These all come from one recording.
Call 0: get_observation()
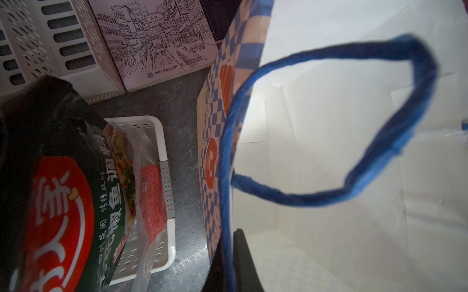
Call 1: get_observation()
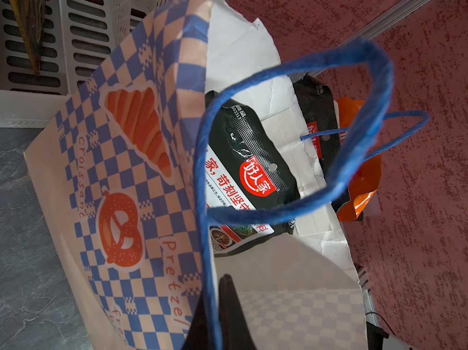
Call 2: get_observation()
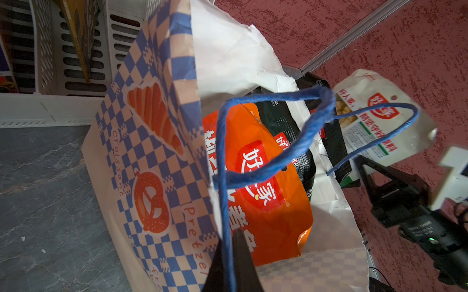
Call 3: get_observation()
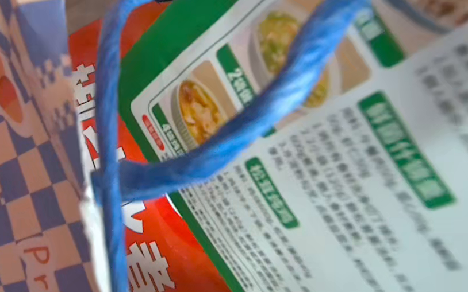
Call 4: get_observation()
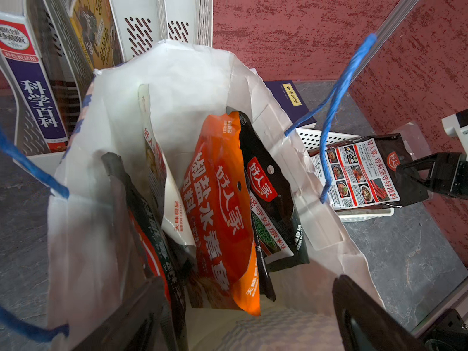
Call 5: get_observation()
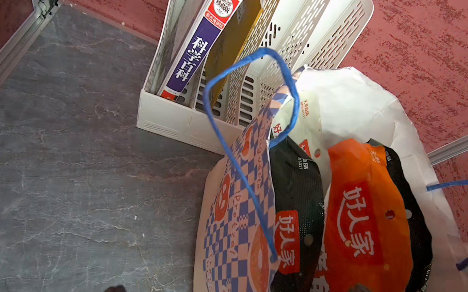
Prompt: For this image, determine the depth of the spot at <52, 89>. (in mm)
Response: 392

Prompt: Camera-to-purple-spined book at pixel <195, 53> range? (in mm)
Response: 339

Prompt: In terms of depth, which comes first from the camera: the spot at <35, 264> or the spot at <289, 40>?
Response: spot at <35, 264>

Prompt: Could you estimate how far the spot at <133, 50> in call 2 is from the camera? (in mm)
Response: 107

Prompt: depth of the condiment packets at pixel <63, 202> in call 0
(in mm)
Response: 106

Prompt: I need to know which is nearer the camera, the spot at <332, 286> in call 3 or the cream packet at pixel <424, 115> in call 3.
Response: cream packet at pixel <424, 115> in call 3

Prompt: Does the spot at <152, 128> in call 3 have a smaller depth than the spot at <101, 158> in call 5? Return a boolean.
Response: true

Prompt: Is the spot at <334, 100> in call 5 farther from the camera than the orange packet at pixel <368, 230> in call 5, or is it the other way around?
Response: spot at <334, 100> in call 5

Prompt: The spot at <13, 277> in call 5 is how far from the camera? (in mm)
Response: 261

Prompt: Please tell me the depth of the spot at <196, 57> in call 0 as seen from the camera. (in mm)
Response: 328

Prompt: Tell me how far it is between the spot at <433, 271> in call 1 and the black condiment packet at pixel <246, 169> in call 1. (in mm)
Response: 770

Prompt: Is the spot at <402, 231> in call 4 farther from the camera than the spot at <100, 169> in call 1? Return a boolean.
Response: true

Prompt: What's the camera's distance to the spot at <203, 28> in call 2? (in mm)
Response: 129

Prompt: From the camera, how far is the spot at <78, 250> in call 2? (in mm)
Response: 245

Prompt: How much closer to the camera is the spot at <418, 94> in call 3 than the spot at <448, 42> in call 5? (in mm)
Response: 411

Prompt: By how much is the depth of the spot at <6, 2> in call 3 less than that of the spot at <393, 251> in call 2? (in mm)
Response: 554

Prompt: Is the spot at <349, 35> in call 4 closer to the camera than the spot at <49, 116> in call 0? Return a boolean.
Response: false

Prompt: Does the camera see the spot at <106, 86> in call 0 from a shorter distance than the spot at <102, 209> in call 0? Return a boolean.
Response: false

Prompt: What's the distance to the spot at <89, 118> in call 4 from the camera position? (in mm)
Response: 169

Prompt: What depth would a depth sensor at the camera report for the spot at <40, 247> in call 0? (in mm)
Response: 90

